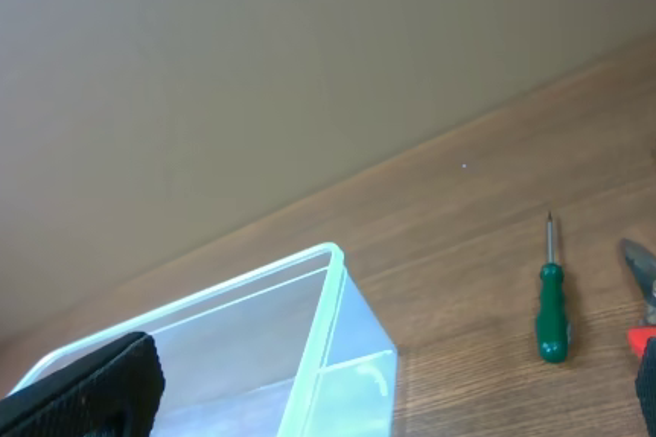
The distance separating the container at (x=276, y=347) from the fingertips is 31 centimeters.
The screwdriver is positioned to the gripper's right.
The range from the camera to the screwdriver is 28 centimeters.
